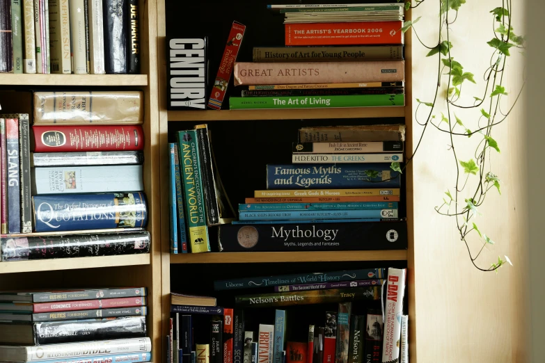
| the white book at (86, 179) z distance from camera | 61.8 inches |
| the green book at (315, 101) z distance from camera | 62.5 inches |
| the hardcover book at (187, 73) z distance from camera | 62.2 inches |
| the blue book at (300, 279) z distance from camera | 65.0 inches |
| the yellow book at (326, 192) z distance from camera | 63.4 inches |
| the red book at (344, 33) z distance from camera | 63.0 inches |
